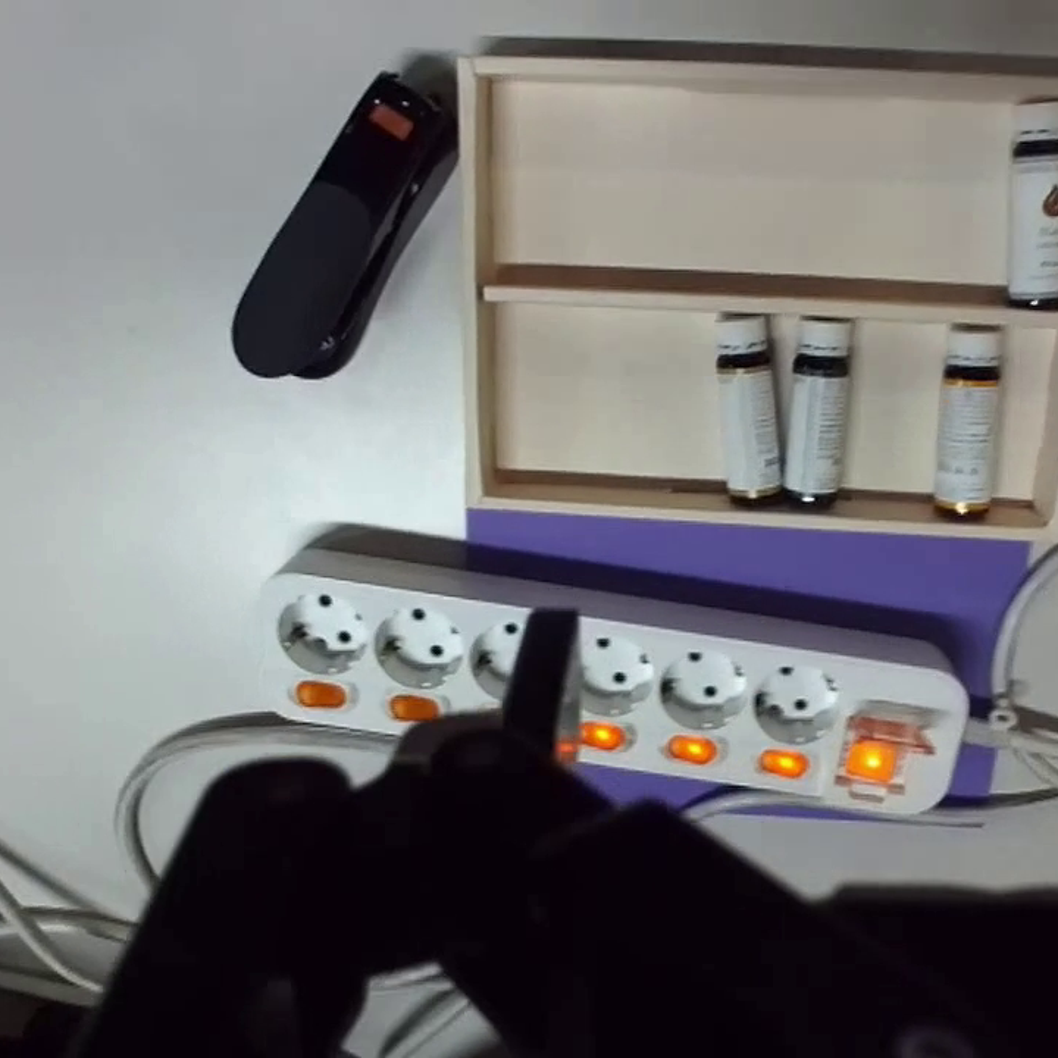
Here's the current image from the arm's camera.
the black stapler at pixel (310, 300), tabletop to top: 2.1 inches
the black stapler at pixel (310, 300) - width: 1.7 inches
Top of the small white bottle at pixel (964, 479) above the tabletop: 0.9 inches
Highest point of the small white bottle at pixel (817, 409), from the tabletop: 0.9 inches
